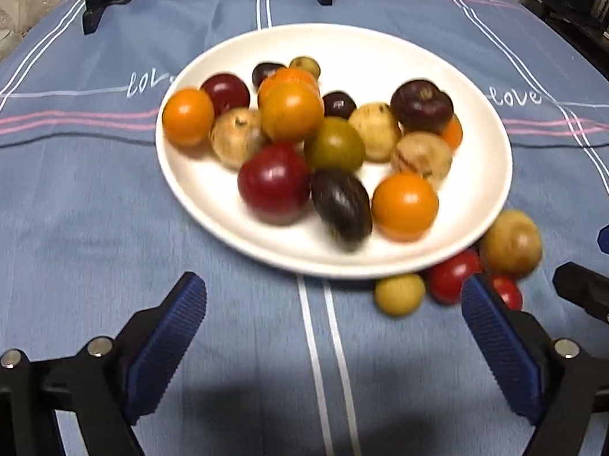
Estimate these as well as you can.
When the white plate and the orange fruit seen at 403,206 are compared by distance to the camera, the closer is the orange fruit.
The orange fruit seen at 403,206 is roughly 38 mm across.
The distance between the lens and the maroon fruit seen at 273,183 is 184 mm.
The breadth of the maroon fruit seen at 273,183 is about 39 mm.
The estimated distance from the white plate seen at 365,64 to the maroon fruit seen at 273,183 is 187 mm.
